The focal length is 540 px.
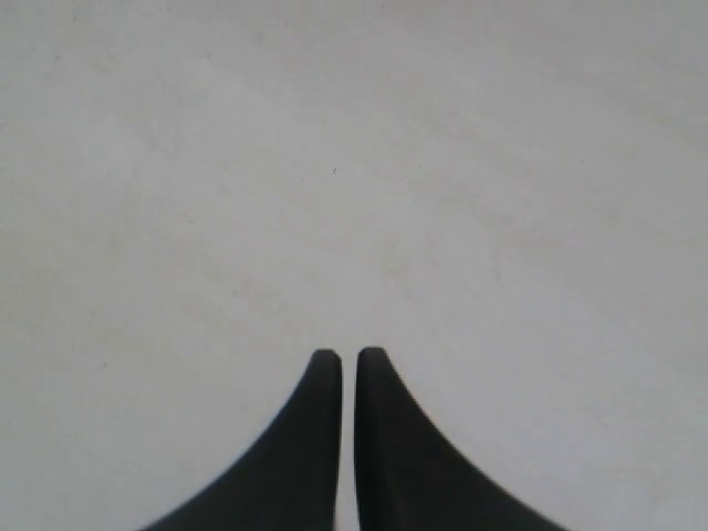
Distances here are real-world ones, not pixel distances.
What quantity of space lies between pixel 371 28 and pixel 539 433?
224 mm

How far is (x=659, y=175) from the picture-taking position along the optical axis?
0.27 meters

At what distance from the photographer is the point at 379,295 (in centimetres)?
27.2

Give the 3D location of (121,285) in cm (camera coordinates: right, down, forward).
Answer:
(-12.0, 2.5, 28.5)

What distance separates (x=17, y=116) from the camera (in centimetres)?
31.1

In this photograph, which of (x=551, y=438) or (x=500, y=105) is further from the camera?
(x=500, y=105)

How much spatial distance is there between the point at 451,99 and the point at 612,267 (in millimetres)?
117

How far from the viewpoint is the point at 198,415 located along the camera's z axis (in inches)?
10.50

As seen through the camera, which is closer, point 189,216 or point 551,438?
point 551,438

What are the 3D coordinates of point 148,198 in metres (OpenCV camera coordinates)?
(-0.109, -0.021, 0.294)

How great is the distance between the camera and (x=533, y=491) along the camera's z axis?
0.25 meters

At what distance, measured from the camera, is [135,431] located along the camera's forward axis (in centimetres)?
26.8

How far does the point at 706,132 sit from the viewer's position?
0.28 meters

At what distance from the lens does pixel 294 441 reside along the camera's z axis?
0.08m

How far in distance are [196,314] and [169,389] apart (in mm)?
38

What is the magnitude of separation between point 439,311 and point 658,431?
110mm

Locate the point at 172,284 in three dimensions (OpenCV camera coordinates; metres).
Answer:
(-0.093, 0.024, 0.282)

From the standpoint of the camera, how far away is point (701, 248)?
26.4 centimetres

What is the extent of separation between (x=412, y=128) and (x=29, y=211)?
21.1 cm

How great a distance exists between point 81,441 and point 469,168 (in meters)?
0.24
